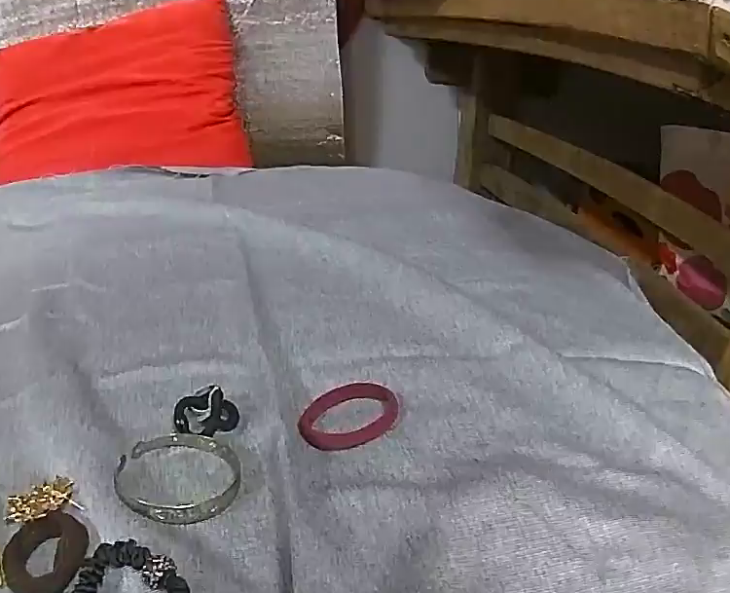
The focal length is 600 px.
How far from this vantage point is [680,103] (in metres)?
0.716

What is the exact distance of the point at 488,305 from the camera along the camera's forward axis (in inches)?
17.20

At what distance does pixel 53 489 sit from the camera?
0.831 feet

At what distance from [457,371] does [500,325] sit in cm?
6.0

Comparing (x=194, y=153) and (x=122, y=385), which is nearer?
(x=122, y=385)

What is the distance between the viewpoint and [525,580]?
0.221 m

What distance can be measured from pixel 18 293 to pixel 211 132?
458 mm

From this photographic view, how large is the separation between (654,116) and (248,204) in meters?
0.589

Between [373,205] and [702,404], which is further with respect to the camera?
[373,205]

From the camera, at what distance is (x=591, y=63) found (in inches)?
19.54

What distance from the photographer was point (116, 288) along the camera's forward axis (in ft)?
1.517

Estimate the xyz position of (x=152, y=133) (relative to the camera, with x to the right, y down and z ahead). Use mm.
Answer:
(-296, -253, 825)

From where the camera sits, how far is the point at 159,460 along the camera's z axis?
10.98 inches

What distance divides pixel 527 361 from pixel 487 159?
2.784 feet

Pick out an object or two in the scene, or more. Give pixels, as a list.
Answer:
- silver bangle [178,492]
- brown flat ring [44,555]
- maroon ring [350,416]

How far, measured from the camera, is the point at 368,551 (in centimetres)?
23.4

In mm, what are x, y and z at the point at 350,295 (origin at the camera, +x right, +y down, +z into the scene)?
(-10, -1, 446)

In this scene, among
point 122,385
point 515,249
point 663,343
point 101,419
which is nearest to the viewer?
point 101,419
